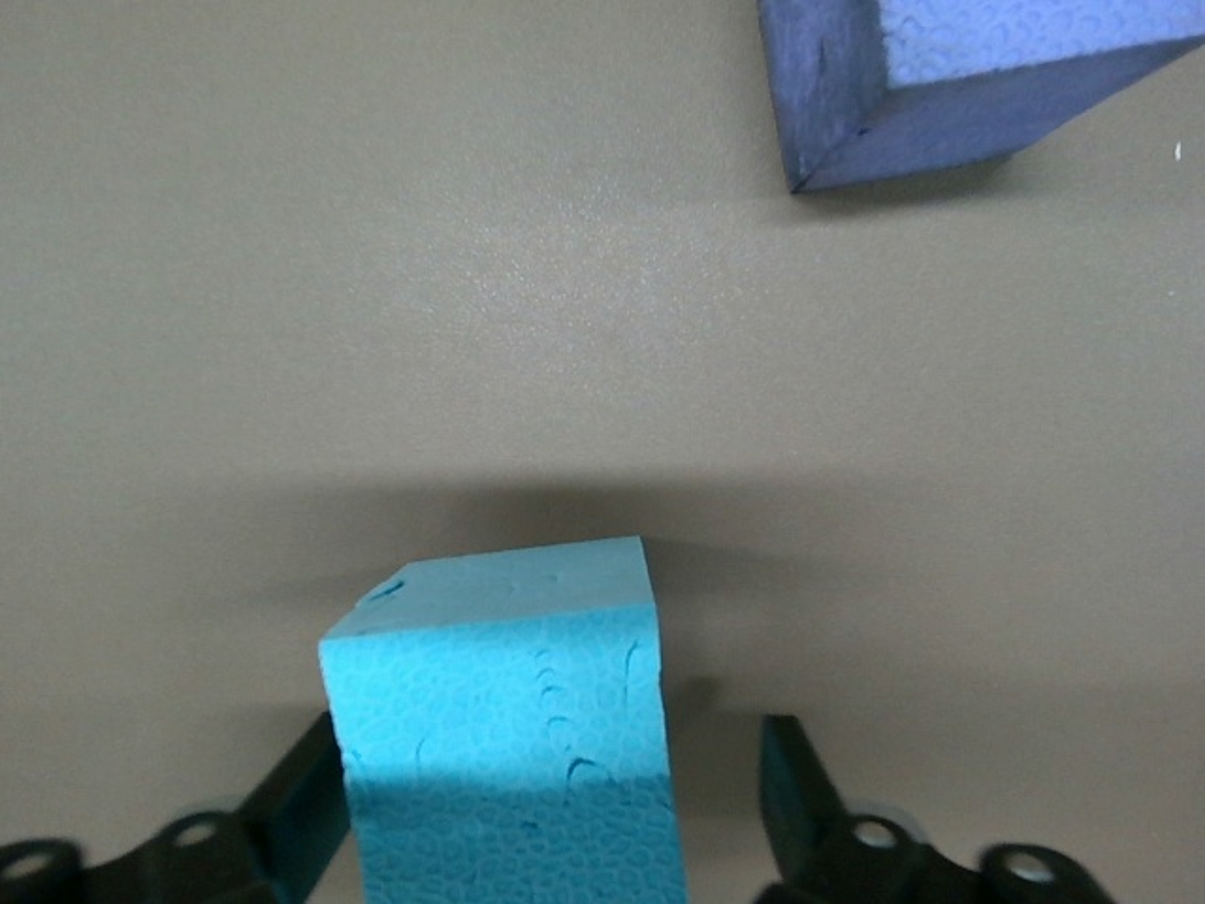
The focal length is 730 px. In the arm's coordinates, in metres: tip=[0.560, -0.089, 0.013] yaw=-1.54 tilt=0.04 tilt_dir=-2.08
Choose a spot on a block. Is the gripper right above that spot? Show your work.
Block: at (499, 735)
Spot straight below the gripper: (562, 736)
Error right in the image ≈ -0.009 m
Error up in the image ≈ 0.019 m
Image right, in the arm's axes = (cos(yaw), sin(yaw)) = (cos(-1.54), sin(-1.54)) = (0.031, -1.000)
Image up, in the arm's axes = (-sin(yaw), cos(yaw)) = (1.000, 0.031)
Move = error right * image right + error up * image up = -0.009 * (0.031, -1.000) + 0.019 * (1.000, 0.031) = (0.019, 0.010) m
Goal = tip + move = (0.560, -0.089) + (0.019, 0.010) = (0.579, -0.079) m
Length of the move = sqrt(0.019^2 + 0.010^2) = 0.021 m
Lined up (within 0.02 m)? 0.021 >= 0.02, so no
